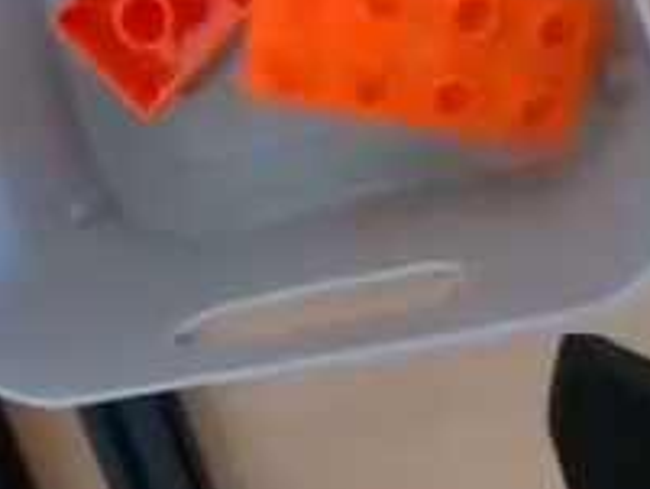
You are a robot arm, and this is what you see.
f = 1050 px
The depth of the surface at (x=574, y=170) is 0.235 metres.
Of the surface at (x=619, y=234) and the surface at (x=641, y=134), the one with the larger depth is the surface at (x=641, y=134).
Of the surface at (x=438, y=157) and the surface at (x=182, y=328), the one with the larger depth is the surface at (x=438, y=157).
The z-distance from the camera to the surface at (x=289, y=344) is 0.186 metres.
From the lens, the surface at (x=202, y=53) is about 0.227 metres away.
The distance of the surface at (x=289, y=344) from the surface at (x=619, y=234) is about 0.059 metres.
